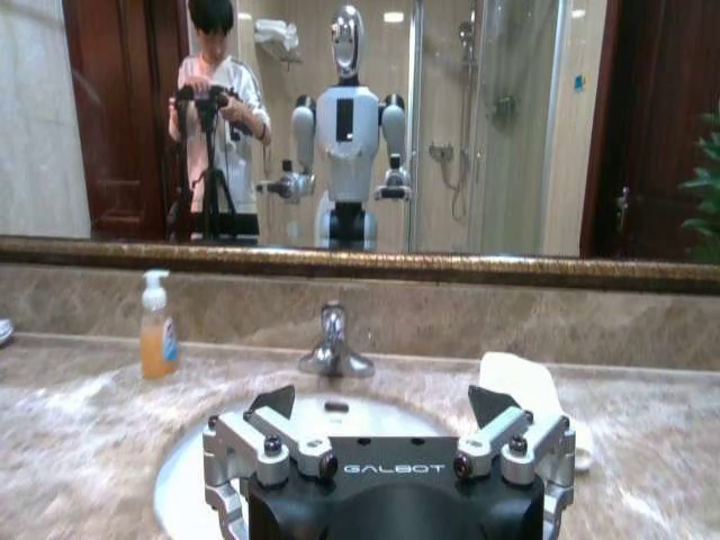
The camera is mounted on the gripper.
### What's the depth of the folded white towel @ (523,388) in this frame? (in cm)
Approximately 57.3 centimetres.

### Report the point-to-point distance between pixel (104,363) and the folded white towel @ (523,388). (in cm)
Close to 80.1 centimetres.

### the camera and pixel (235,374) more than 30 centimetres apart? (Y/N)
Y.

### Of pixel (104,363) and pixel (191,138), which is a longer way from the camera?
Pixel (191,138), by depth.

### Judging by depth only, is pixel (144,389) nearer to the viewer than pixel (386,313)? (Y/N)
Y.

